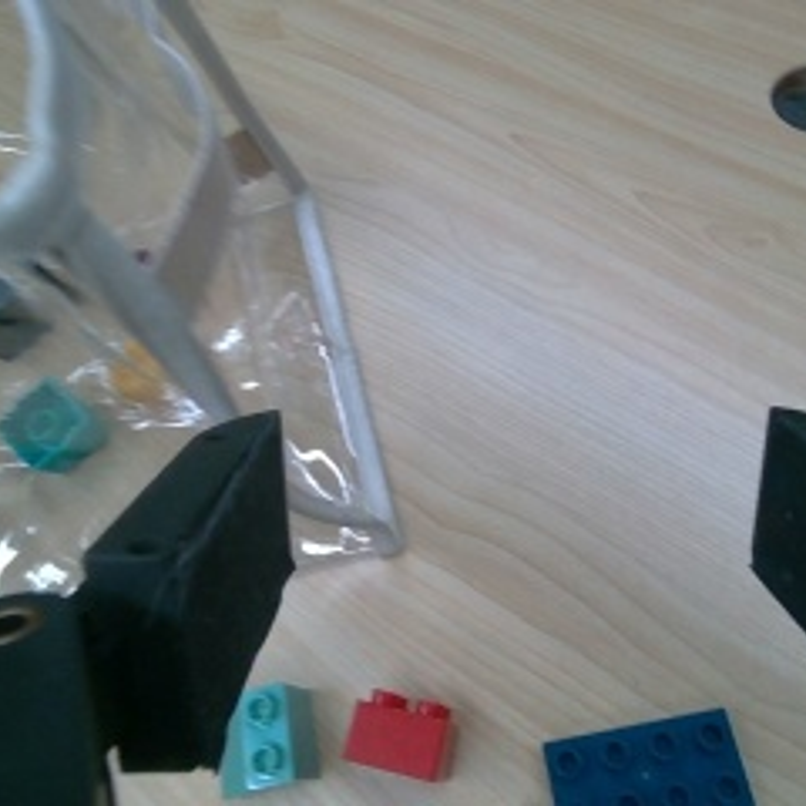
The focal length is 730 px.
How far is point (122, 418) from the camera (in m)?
0.339
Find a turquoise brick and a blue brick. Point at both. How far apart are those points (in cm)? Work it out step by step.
Turquoise brick: at (270, 753), depth: about 24.0 cm
Blue brick: at (666, 764), depth: about 23.9 cm
Offset in the image plane: about 13.1 cm
Depth offset = 24.0 - 23.9 = 0.1 cm
Straight-line distance = sqrt(offset in the image plane^2 + depth offset^2) = sqrt(13.1^2 + 0.1^2) = 13.1 cm
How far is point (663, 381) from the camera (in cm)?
31.1
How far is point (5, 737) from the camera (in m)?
0.052
